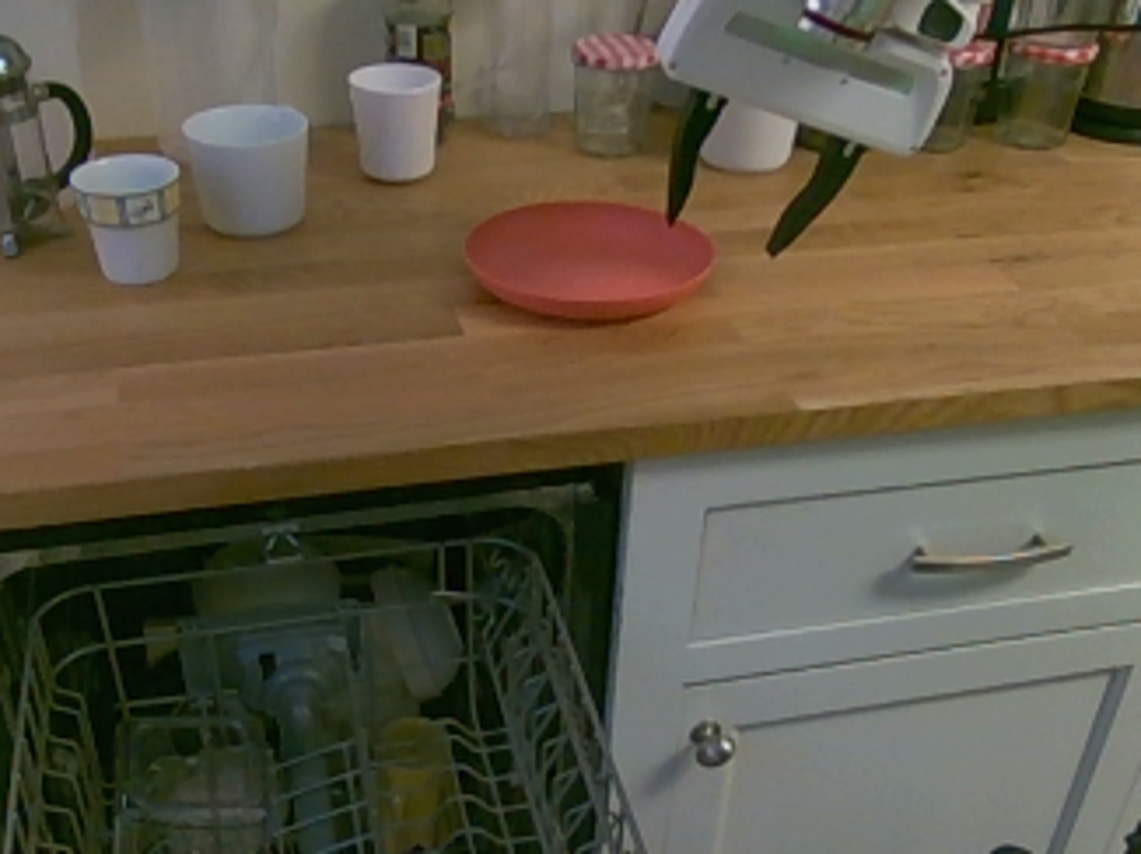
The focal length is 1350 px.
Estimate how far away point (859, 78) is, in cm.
90.9
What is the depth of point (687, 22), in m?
0.88
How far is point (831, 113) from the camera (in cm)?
92.3
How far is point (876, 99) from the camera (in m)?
0.92
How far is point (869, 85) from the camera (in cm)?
91.2
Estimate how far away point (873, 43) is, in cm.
89.3
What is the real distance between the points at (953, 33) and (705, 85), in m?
0.16
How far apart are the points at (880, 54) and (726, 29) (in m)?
0.11
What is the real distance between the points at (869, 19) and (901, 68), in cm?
6.2
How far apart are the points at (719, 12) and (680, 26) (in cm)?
2.6
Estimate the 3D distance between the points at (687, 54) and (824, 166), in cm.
13.6
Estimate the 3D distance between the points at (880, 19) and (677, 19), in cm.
12.9
